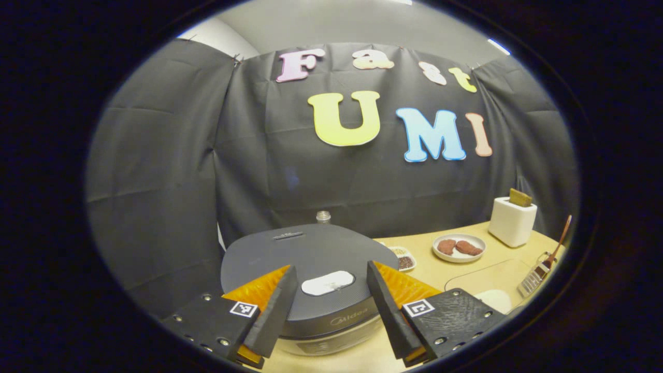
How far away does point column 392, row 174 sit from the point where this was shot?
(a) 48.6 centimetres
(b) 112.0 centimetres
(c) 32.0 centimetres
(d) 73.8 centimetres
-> d
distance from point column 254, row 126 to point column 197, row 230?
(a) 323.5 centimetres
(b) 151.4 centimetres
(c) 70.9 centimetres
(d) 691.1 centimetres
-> c
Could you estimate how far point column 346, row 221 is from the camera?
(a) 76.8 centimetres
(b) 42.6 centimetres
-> a
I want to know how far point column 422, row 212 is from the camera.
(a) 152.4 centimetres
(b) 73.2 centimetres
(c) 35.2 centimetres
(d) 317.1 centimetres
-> b
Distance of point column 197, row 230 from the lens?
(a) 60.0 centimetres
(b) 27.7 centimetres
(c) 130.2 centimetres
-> a
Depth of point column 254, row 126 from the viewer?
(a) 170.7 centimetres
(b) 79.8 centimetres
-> b
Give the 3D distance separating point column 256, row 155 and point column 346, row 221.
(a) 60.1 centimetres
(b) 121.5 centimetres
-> a
